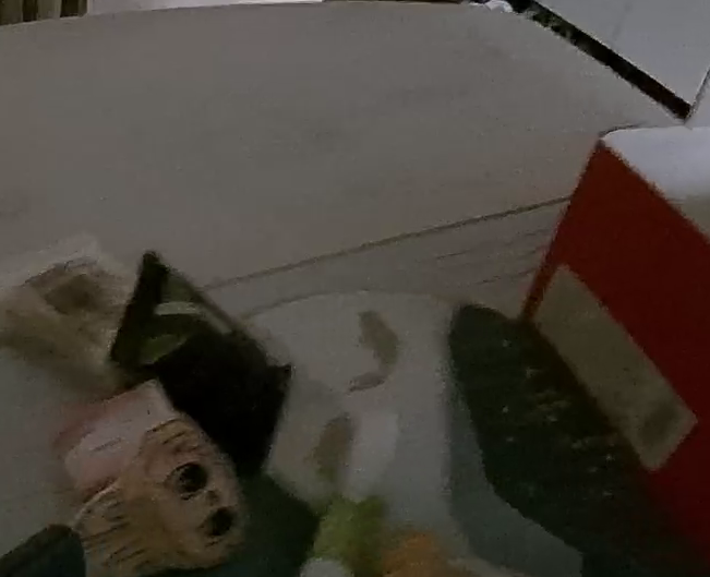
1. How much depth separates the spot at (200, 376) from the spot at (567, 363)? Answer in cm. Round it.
8 centimetres
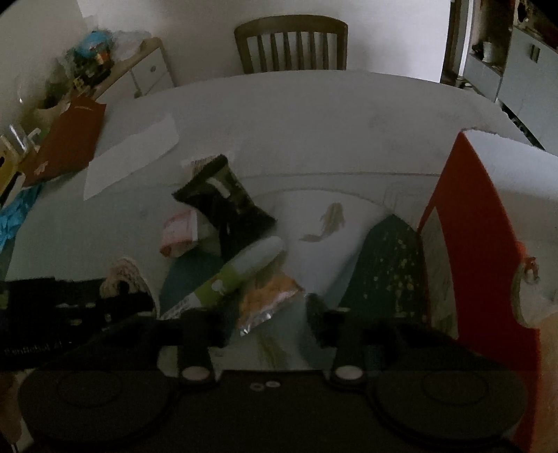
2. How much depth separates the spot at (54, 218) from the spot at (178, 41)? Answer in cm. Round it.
54 centimetres
